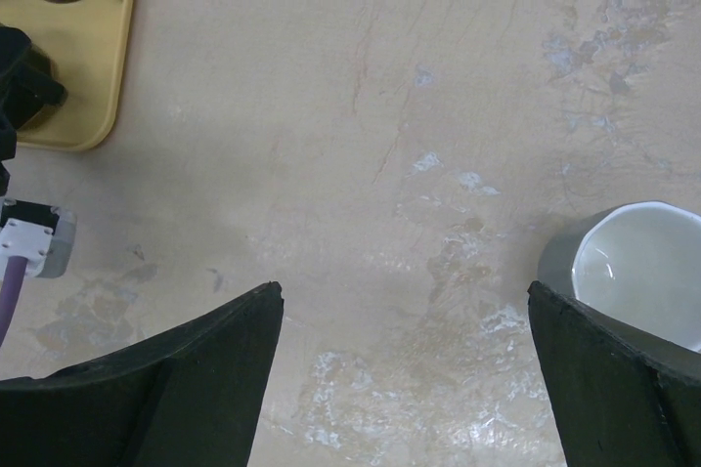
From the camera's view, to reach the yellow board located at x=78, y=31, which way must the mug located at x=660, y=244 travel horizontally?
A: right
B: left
B

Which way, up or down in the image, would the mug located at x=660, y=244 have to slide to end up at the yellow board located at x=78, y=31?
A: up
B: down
A

